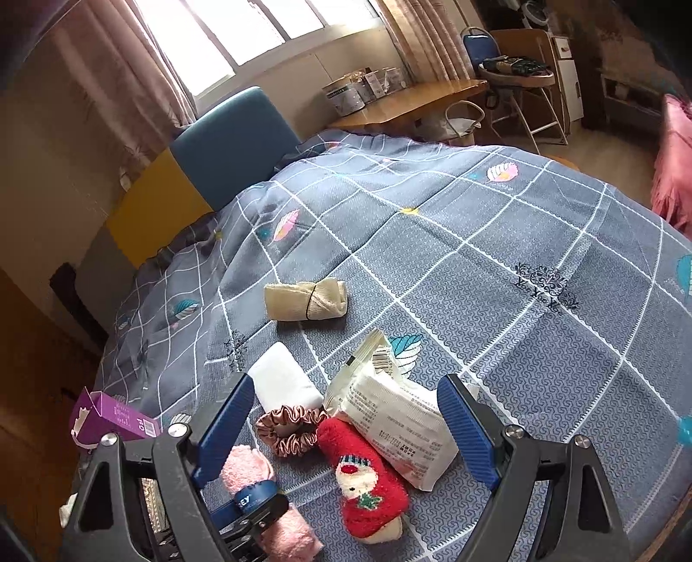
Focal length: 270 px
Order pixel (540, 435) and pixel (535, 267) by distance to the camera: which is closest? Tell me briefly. Looks like pixel (540, 435).
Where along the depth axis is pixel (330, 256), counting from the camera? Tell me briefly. It's 36.3 centimetres away.
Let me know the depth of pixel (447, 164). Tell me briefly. Approximately 39.3 centimetres.
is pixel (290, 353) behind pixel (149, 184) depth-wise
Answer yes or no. no
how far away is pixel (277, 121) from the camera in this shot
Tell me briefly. Somewhere near 72.7 centimetres.
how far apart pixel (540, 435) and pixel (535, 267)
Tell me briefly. Best guess: 16.0 centimetres.
